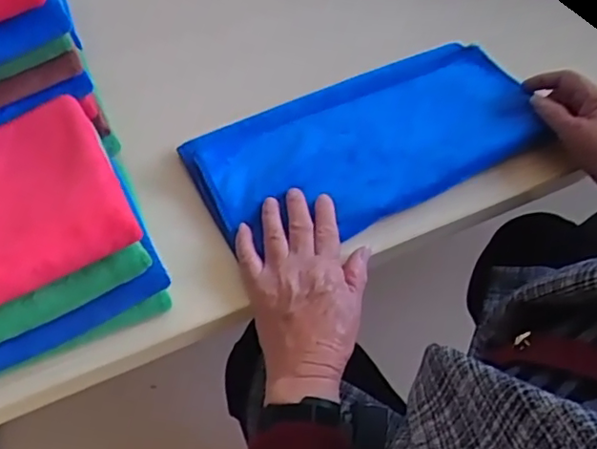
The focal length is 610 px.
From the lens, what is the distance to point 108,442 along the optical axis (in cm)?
125.5

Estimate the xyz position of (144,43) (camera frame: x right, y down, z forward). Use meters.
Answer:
(-0.219, -0.257, 0.865)

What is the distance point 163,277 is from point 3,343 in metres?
0.12

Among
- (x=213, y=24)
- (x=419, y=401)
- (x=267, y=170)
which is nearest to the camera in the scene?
(x=419, y=401)

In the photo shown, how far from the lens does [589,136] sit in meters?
0.55

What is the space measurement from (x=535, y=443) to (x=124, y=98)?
91.7cm

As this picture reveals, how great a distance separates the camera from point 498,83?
648 mm

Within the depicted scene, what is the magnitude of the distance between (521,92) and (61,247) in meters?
0.47

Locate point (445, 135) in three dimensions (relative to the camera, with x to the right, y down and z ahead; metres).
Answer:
(0.144, -0.087, 0.593)

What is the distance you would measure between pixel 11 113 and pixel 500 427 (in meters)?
0.45

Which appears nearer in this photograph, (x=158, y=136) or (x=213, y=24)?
(x=213, y=24)

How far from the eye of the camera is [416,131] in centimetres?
59.7

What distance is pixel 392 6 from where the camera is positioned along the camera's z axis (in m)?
0.83

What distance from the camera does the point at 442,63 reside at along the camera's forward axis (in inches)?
26.46

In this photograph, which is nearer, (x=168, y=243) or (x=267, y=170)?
(x=168, y=243)

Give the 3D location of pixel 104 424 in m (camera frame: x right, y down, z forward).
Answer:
(-0.395, 0.407, 1.238)

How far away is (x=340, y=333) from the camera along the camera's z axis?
47.2cm

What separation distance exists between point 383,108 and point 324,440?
0.34 meters

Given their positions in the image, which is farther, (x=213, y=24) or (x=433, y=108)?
(x=213, y=24)

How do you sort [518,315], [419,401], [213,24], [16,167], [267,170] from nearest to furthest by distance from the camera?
[419,401] → [518,315] → [16,167] → [267,170] → [213,24]

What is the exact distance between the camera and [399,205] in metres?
0.54

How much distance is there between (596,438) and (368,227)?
0.35 metres

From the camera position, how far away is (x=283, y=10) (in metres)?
0.82
